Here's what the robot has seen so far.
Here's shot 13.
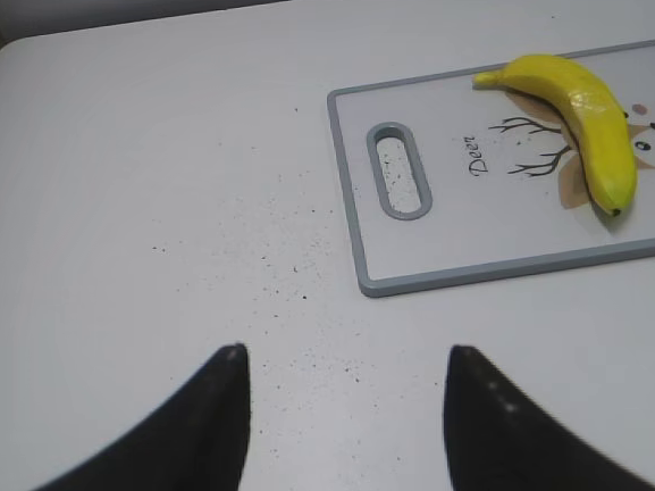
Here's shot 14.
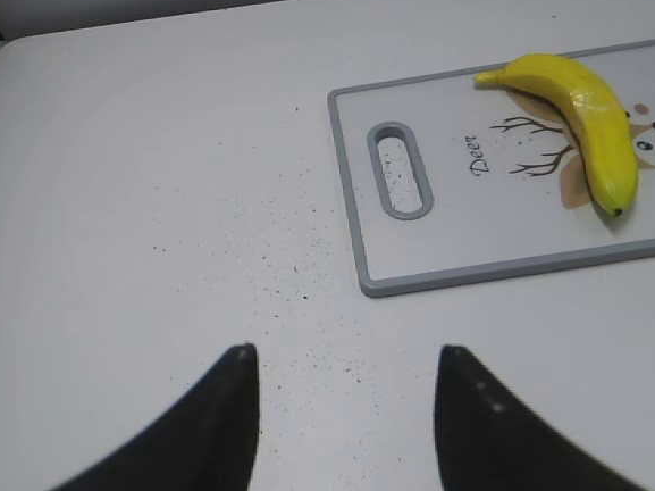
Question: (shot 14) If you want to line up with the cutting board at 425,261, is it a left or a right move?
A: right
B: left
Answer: A

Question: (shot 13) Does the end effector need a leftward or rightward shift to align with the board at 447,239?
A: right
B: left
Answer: A

